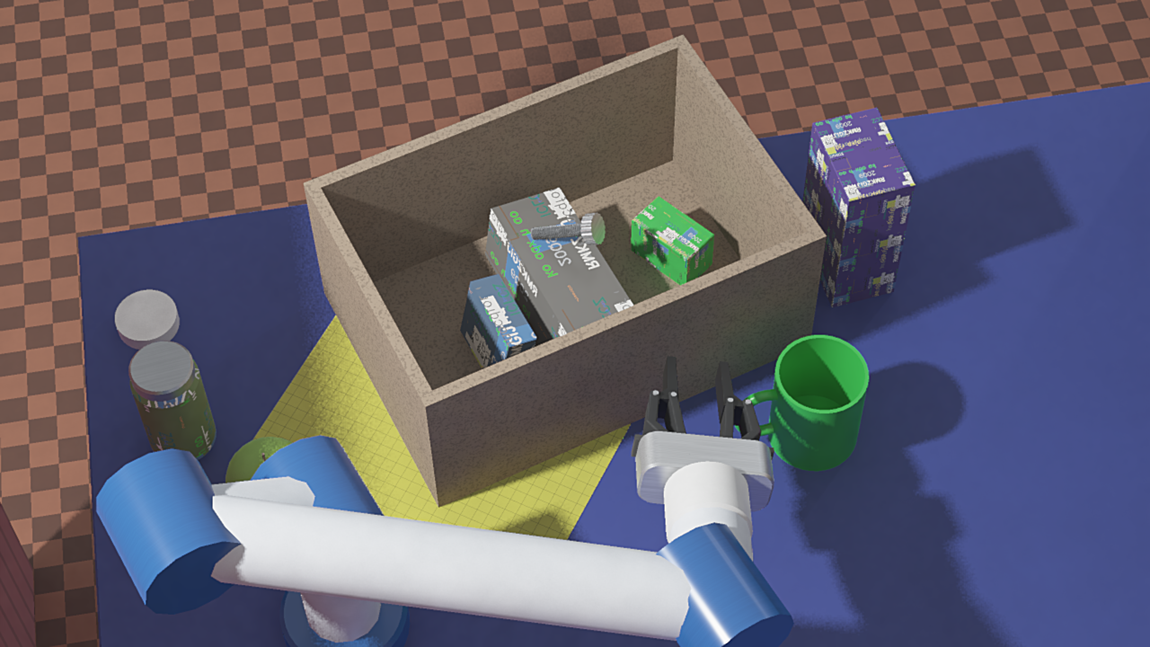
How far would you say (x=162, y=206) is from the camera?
9.405 ft

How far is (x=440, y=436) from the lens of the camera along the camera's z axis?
5.786 feet

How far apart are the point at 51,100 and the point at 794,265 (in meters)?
1.507

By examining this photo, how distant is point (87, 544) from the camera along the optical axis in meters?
2.576

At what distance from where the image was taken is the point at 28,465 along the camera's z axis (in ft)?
8.659

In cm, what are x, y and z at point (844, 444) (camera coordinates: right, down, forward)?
(23.8, 10.7, 185.1)

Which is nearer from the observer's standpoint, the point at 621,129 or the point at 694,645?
the point at 694,645

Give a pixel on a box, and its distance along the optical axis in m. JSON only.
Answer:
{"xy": [858, 204], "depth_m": 1.844}

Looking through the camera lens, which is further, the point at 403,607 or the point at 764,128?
the point at 764,128

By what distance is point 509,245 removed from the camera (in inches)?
75.86

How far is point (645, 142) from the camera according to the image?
2.023m

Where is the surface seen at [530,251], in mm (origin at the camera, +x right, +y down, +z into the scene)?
(-41, -66, 1917)

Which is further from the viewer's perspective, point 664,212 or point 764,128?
point 764,128

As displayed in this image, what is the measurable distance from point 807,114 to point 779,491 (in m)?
1.177

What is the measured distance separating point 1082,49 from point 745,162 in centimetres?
128.3

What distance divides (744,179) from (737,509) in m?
0.399

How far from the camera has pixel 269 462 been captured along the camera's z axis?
1.614 meters

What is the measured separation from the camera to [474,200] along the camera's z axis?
6.451ft
